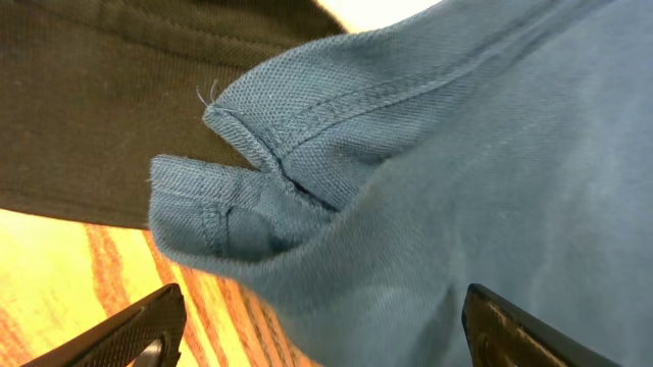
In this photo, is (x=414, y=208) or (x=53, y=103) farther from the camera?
(x=414, y=208)

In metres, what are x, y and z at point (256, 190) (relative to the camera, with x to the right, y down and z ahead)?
(-0.023, 0.002, 0.109)

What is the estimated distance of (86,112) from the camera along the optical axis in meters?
0.097

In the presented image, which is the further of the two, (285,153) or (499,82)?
(499,82)

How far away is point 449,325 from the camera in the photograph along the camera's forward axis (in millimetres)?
134

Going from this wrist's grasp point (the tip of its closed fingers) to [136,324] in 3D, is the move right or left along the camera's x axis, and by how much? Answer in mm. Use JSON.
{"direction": "left", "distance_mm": 41}

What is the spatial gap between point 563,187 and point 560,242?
0.083 feet

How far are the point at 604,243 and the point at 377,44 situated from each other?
0.469 feet

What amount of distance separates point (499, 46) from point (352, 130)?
0.063 metres

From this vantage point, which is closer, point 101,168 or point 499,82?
point 101,168

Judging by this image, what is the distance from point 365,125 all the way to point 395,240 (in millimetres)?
43

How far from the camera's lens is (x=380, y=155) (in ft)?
0.368

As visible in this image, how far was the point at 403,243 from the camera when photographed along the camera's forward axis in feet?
0.395

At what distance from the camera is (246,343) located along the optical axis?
0.427 ft

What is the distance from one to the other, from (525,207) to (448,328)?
0.200 ft

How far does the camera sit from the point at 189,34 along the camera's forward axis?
96mm

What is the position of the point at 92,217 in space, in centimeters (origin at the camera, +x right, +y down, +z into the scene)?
(-7.8, 1.1, 10.9)

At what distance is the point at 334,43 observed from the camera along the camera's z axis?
93 mm

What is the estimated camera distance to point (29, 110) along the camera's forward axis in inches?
3.67

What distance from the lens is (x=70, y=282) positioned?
0.372 feet

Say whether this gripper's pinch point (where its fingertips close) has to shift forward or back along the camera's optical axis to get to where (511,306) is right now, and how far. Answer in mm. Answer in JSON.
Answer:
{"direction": "back", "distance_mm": 18}

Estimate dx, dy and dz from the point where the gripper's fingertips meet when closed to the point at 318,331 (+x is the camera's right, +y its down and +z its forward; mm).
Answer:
(-2, 19, 23)

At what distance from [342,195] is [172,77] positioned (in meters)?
0.064

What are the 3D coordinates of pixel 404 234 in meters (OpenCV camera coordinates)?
(0.028, 0.018, 0.120)

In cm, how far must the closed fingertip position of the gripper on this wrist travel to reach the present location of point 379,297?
3.3
